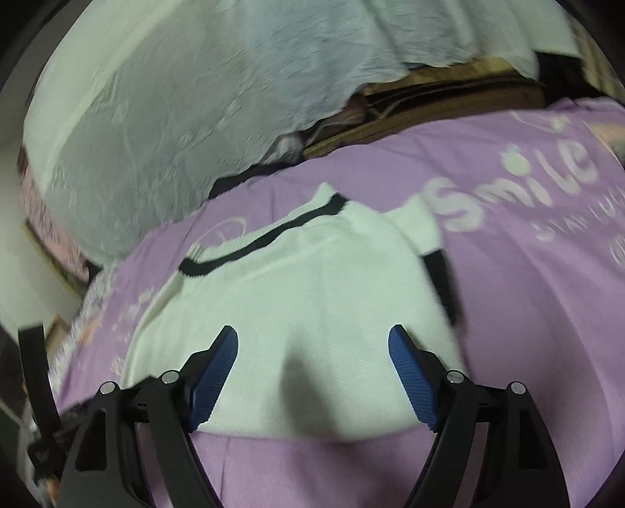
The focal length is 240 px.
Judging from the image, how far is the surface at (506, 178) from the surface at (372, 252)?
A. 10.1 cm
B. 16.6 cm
B
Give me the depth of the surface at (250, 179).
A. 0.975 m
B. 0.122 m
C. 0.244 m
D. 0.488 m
D
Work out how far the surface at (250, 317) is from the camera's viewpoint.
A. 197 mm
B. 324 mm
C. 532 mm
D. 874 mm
A
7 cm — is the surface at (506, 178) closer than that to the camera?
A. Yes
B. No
B
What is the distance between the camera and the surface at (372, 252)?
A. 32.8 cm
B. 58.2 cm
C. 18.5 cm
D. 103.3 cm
C
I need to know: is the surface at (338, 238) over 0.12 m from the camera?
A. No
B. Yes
B
